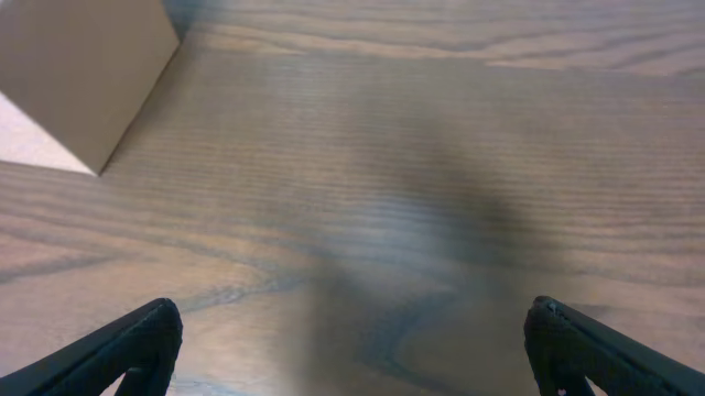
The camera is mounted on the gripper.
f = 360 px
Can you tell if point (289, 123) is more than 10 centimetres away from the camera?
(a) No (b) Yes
(b)
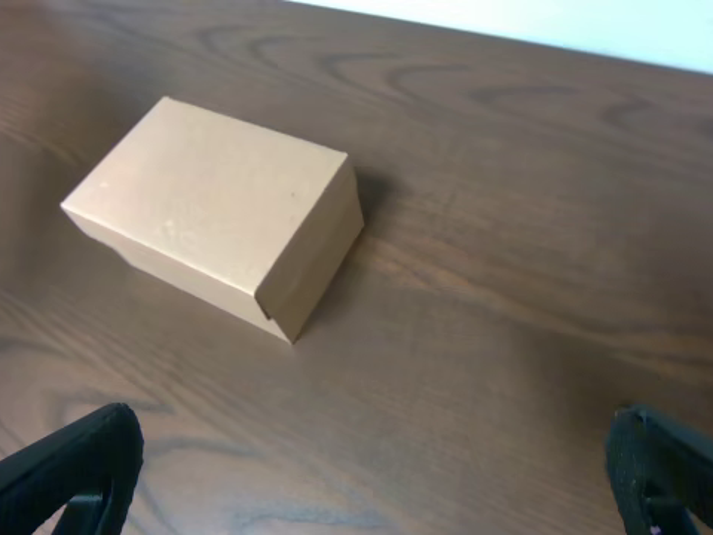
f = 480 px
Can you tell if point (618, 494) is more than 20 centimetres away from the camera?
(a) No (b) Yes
(a)
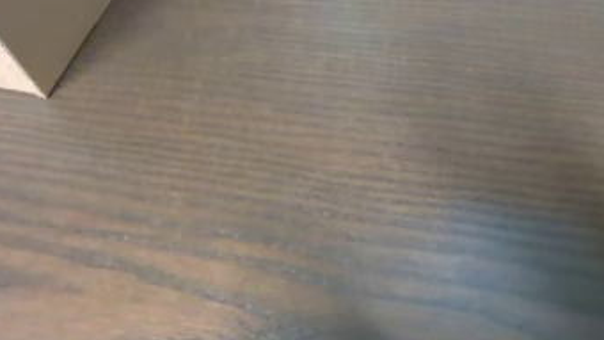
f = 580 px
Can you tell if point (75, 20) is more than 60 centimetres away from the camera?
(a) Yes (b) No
(b)
